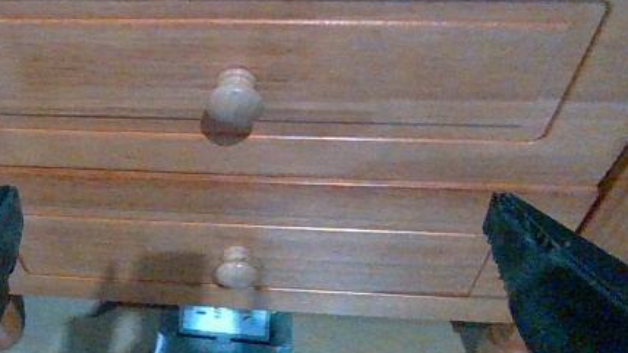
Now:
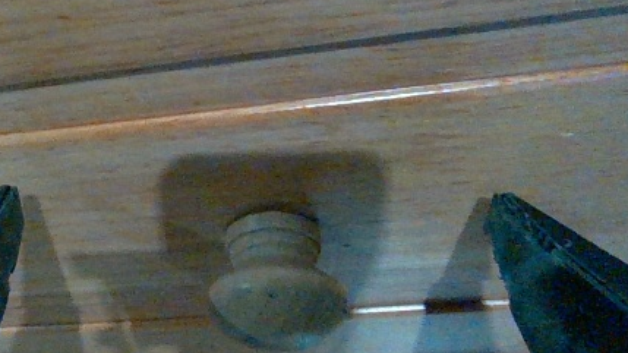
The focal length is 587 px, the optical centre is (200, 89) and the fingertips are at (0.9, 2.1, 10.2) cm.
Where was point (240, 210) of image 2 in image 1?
[225, 67]
